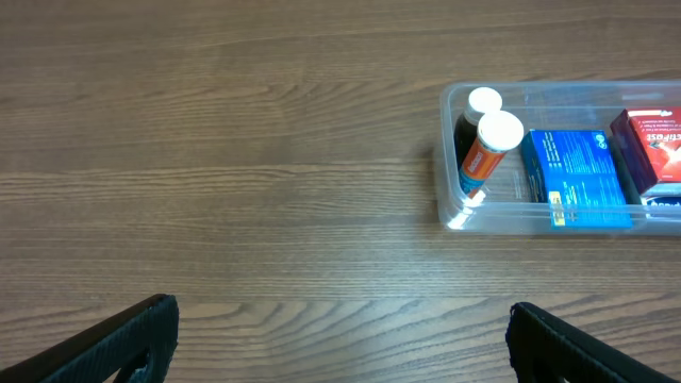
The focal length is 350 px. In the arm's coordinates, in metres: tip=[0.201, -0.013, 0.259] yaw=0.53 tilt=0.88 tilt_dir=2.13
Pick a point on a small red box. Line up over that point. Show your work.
Small red box: pixel (646, 128)
Spot straight below the gripper: (347, 337)
Error right in the image ≈ 0.296 m
Error up in the image ≈ 0.192 m
Image right, in the arm's axes = (cos(yaw), sin(yaw)) = (cos(0.53), sin(0.53)) = (0.863, 0.506)
Image up, in the arm's axes = (-sin(yaw), cos(yaw)) = (-0.506, 0.863)
Move = error right × image right + error up × image up = 0.296 × (0.863, 0.506) + 0.192 × (-0.506, 0.863) = (0.158, 0.315) m
Target = tip + move = (0.201, -0.013) + (0.158, 0.315) = (0.359, 0.302) m
Distance to move = √(0.158² + 0.315²) = 0.352 m
Lined up to begin with (within 0.02 m)? 0.352 ≥ 0.02, so no
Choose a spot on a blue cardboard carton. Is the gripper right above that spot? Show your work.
Blue cardboard carton: pixel (566, 154)
Spot straight below the gripper: (347, 337)
Error right in the image ≈ 0.236 m
Error up in the image ≈ 0.184 m
Image right, in the arm's axes = (cos(yaw), sin(yaw)) = (cos(0.53), sin(0.53)) = (0.863, 0.506)
Image up, in the arm's axes = (-sin(yaw), cos(yaw)) = (-0.506, 0.863)
Move = error right × image right + error up × image up = 0.236 × (0.863, 0.506) + 0.184 × (-0.506, 0.863) = (0.111, 0.278) m
Target = tip + move = (0.201, -0.013) + (0.111, 0.278) = (0.312, 0.265) m
Distance to move = √(0.111² + 0.278²) = 0.299 m
Lined up (within 0.02 m)? 0.299 ≥ 0.02, so no
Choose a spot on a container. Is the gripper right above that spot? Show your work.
Container: pixel (570, 105)
Spot straight below the gripper: (347, 337)
Error right in the image ≈ 0.228 m
Error up in the image ≈ 0.219 m
Image right, in the arm's axes = (cos(yaw), sin(yaw)) = (cos(0.53), sin(0.53)) = (0.863, 0.506)
Image up, in the arm's axes = (-sin(yaw), cos(yaw)) = (-0.506, 0.863)
Move = error right × image right + error up × image up = 0.228 × (0.863, 0.506) + 0.219 × (-0.506, 0.863) = (0.086, 0.304) m
Target = tip + move = (0.201, -0.013) + (0.086, 0.304) = (0.287, 0.291) m
Distance to move = √(0.086² + 0.304²) = 0.316 m
Lined up (within 0.02 m)? 0.316 ≥ 0.02, so no
